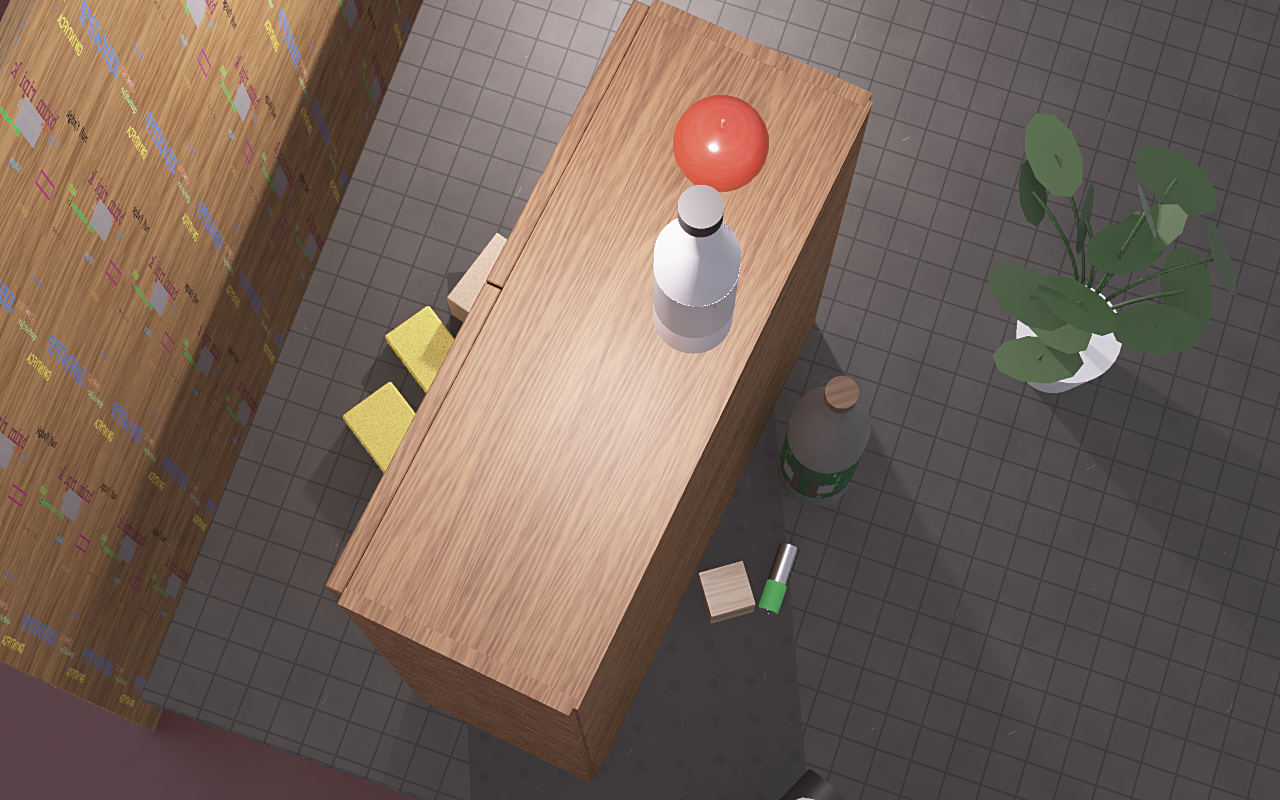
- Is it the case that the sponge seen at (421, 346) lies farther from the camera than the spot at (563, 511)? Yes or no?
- Yes
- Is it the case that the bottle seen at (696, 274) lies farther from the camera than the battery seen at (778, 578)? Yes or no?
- No
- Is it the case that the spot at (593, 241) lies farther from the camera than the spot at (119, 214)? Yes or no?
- No
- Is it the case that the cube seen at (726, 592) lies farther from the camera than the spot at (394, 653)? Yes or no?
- Yes
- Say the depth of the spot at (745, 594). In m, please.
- The range from the camera to the spot at (745, 594) is 2.02 meters.
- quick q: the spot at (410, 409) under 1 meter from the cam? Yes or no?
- No
